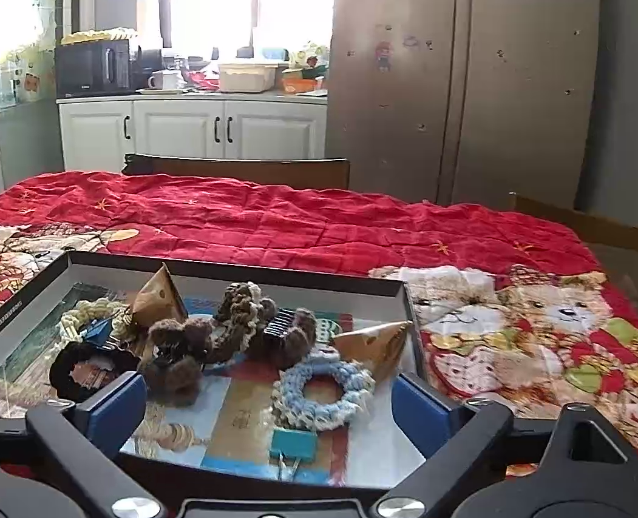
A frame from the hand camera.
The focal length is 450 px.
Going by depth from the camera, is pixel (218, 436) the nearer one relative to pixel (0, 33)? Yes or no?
yes
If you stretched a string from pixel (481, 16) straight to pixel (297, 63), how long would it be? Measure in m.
0.9
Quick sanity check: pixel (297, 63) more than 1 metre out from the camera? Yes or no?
yes
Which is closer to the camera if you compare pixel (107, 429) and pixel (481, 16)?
pixel (107, 429)
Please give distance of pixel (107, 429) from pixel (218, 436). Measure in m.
0.2
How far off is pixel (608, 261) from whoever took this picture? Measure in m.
0.6
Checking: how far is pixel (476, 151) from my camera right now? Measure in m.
1.4
